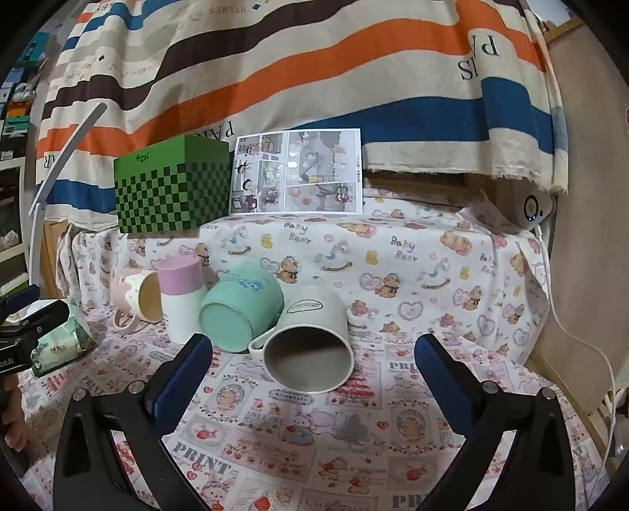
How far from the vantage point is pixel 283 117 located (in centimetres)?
37.8

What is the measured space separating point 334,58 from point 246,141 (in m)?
0.227

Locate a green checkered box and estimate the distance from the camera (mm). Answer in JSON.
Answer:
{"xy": [173, 183], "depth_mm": 278}

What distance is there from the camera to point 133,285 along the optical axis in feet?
0.948

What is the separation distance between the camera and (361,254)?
0.957 feet

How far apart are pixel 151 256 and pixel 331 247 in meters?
0.295

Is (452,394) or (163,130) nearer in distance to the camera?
(452,394)

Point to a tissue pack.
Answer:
(59, 342)

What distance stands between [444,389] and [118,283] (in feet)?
1.398

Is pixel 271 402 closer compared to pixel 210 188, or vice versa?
pixel 271 402

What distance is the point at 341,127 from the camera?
37.9 centimetres

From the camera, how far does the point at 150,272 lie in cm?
31.2

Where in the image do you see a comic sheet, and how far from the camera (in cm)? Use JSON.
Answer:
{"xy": [299, 173], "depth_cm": 38.5}

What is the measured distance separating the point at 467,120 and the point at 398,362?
0.336 m

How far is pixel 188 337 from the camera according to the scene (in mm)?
282

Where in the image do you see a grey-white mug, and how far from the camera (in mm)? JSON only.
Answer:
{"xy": [313, 342], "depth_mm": 300}

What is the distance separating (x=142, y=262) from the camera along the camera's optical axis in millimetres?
346

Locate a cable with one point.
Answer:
(582, 338)

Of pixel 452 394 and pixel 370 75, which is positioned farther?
pixel 370 75

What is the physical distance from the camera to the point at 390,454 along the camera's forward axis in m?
0.144

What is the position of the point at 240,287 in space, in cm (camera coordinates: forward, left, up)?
(27.0, 8.5, -2.6)

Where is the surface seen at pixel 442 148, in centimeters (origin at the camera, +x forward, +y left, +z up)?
(26.9, -17.4, 15.9)

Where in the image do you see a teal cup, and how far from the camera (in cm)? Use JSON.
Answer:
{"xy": [240, 311], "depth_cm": 24.8}
